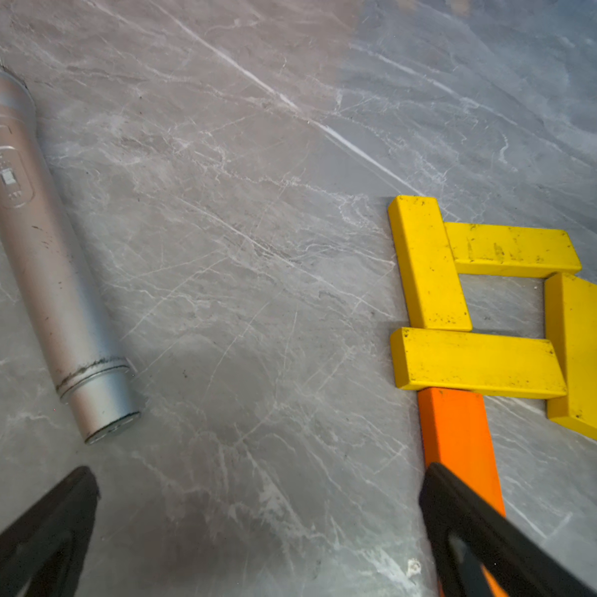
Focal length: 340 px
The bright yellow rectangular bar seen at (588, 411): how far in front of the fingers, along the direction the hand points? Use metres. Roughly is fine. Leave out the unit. 0.07
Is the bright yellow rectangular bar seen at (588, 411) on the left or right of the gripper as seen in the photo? right
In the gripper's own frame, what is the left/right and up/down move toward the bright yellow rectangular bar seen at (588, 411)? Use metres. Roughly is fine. 0.18 to the right, then 0.05 down
